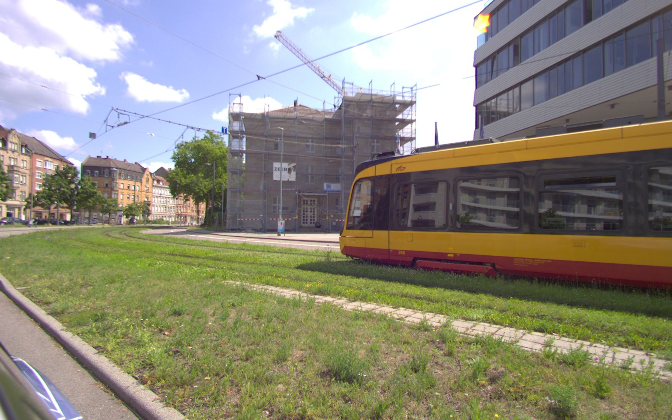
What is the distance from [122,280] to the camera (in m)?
7.96

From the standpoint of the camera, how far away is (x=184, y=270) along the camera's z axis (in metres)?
9.26

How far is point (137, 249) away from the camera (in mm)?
16496

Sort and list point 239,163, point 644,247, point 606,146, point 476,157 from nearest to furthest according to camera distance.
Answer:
point 644,247 → point 606,146 → point 476,157 → point 239,163

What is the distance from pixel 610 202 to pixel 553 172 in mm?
2728

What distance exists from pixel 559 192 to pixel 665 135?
6.21 ft

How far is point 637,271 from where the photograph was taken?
6737mm

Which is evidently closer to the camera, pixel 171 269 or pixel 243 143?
pixel 171 269

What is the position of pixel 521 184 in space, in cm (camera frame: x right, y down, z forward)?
(522, -70, 1018)

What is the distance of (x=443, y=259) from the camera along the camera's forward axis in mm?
9219

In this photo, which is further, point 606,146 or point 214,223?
point 214,223

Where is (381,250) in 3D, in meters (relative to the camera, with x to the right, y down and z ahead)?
(1.33, 1.15, 10.48)

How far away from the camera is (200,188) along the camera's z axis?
59039 mm

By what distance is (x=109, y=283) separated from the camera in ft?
25.0

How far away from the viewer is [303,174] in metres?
39.2

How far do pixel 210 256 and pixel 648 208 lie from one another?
1309cm

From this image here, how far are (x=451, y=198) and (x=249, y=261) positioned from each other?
6.89 metres

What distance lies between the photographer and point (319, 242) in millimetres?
22982

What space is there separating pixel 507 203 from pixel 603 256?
3630 mm

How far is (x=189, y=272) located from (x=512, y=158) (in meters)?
8.22

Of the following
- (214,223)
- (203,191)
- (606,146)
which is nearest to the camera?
(606,146)

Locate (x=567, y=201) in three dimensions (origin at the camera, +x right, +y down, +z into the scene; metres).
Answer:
(4.81, -0.17, 7.55)

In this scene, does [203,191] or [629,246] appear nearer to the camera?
[629,246]
